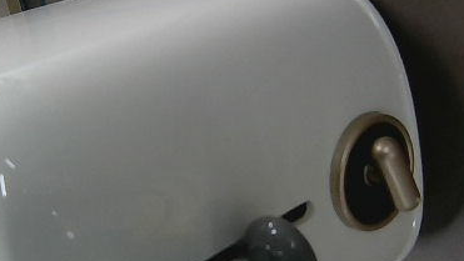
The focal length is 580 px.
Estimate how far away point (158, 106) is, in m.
0.161
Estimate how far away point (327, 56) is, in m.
0.190
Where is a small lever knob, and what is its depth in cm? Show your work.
Position in the image: (389, 155)
Opposite edges: (380, 137), (413, 207)
Size in pixels = sqrt((413 - 380)^2 + (207 - 137)^2) = 77 px
Actual size ≈ 2.6 cm
Depth = focal length * actual size / size in pixels = 580 * 2.6 / 77 = 19.6 cm
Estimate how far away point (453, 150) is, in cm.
21.9
